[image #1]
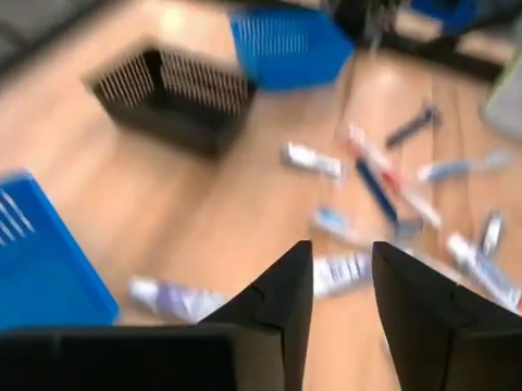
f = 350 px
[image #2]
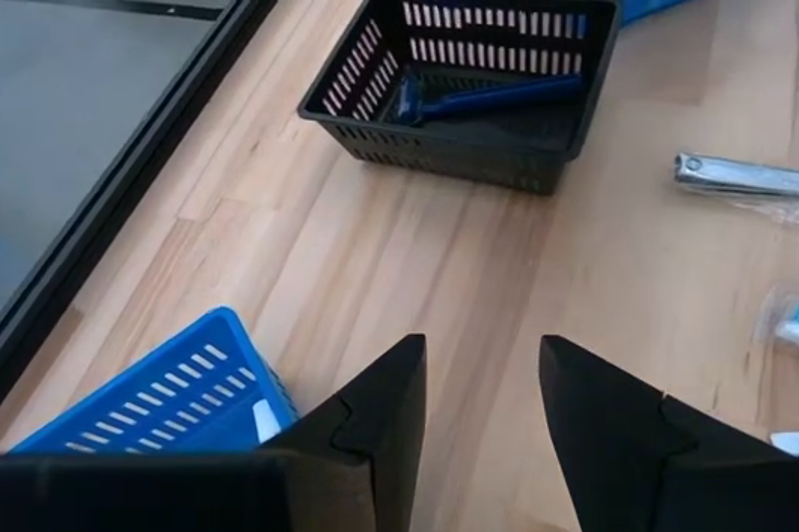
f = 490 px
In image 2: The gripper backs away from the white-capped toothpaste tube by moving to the left.
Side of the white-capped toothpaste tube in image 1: left.
